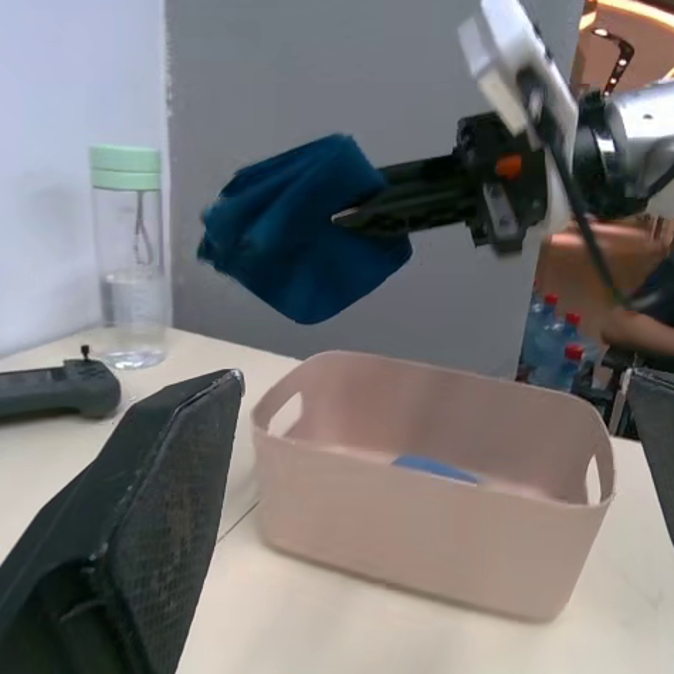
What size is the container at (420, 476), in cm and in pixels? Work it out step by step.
True size ≈ 20.8 cm
Endpoints: (255, 437), (601, 520)
Apparent size = √((601 − 255)² + (520 − 437)²) = 356 px
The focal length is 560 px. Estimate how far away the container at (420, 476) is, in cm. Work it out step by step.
Distance = focal length × true size ÷ apparent size = 560 × 20.8 ÷ 356 = 32.7 cm
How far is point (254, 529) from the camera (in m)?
0.402
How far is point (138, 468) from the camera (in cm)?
6.4
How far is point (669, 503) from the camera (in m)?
0.088
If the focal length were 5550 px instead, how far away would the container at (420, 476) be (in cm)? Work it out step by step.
Distance = focal length × true size ÷ apparent size = 5550 × 20.8 ÷ 356 = 324.3 cm
